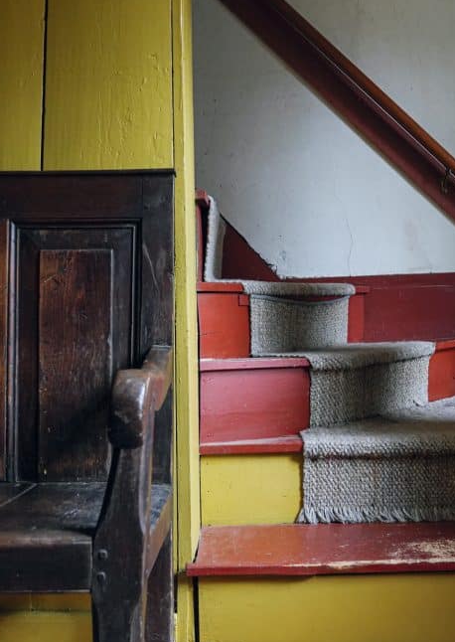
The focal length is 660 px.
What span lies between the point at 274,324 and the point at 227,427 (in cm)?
44

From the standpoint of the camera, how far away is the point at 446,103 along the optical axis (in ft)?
8.10

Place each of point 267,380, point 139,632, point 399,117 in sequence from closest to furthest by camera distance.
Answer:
point 139,632 < point 267,380 < point 399,117

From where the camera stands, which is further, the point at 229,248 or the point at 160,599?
the point at 229,248

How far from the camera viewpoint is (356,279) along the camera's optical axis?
2496mm

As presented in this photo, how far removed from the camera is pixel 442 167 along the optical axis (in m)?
2.45

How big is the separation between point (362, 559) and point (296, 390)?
19.3 inches

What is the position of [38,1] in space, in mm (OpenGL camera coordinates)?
(-403, 685, -1470)

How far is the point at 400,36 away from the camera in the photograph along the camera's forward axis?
2477 millimetres

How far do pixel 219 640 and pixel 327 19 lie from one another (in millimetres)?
2162

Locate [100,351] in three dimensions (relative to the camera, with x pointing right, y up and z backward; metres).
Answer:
(-0.26, -0.06, -1.42)

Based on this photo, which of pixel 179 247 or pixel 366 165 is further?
pixel 366 165

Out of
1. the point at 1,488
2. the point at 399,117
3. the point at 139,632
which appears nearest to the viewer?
the point at 139,632

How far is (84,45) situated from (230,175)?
1.14 m

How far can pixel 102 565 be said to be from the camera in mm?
1002

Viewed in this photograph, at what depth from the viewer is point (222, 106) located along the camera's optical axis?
2.55m

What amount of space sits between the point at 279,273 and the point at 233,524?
44.3 inches

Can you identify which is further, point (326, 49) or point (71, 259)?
point (326, 49)

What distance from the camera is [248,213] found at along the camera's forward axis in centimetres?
255

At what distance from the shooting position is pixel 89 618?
1.49m

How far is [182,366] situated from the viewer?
1.46m

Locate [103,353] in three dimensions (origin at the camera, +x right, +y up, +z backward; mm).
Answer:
(-257, -68, -1415)

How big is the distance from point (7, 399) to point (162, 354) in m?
0.37
